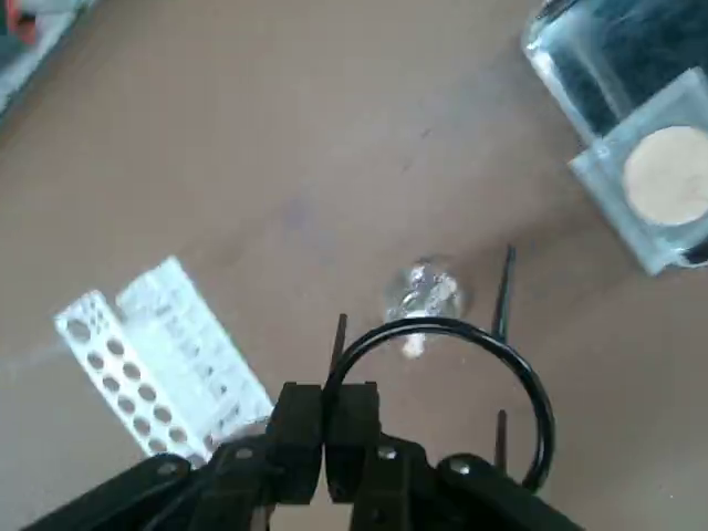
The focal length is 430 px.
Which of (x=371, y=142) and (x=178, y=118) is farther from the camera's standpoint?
(x=178, y=118)

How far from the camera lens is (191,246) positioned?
1.628 ft

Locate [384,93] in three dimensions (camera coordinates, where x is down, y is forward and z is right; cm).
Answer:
(-17.0, 41.0, 2.6)

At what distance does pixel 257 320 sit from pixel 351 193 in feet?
0.61

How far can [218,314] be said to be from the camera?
1.679 ft

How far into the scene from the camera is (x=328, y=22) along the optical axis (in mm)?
405

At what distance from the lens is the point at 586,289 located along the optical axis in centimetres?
41.3

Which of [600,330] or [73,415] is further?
[73,415]

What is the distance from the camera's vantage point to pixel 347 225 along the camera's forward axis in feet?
1.48

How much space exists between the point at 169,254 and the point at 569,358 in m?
0.46

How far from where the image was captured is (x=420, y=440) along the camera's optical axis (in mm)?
494

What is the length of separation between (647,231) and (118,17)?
565 millimetres

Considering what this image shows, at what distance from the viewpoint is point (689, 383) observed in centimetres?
41.3

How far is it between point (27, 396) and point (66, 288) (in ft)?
0.67

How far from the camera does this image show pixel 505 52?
37.9 centimetres

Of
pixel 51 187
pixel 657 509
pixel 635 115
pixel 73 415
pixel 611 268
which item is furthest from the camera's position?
pixel 73 415

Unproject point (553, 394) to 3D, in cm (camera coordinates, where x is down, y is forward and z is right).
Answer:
(13.0, 44.6, 20.6)

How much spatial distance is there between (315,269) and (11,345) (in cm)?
47.5

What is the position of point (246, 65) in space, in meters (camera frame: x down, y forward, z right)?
(-0.208, 0.432, -0.113)

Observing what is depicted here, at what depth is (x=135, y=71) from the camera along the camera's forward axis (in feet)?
1.51

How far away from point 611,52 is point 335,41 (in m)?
0.24

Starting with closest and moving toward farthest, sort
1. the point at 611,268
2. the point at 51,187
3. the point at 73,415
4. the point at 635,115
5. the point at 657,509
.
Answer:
the point at 635,115
the point at 611,268
the point at 657,509
the point at 51,187
the point at 73,415

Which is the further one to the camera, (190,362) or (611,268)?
(190,362)
